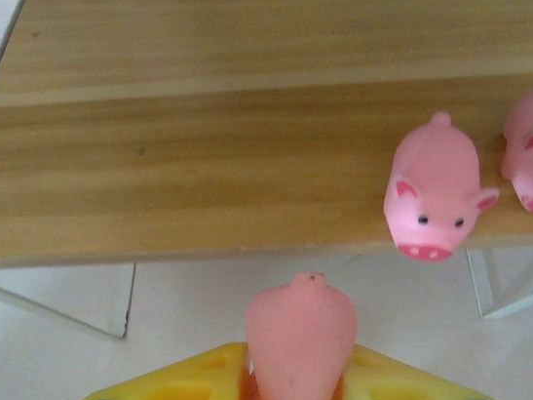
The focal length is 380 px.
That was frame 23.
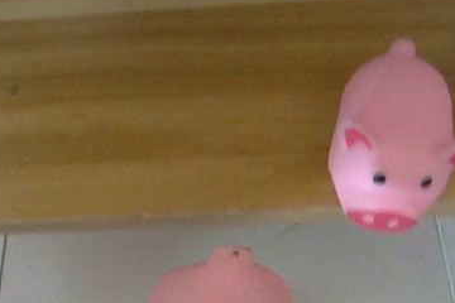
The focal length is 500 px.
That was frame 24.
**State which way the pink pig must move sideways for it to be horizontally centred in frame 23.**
left

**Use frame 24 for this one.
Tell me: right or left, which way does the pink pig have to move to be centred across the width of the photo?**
left

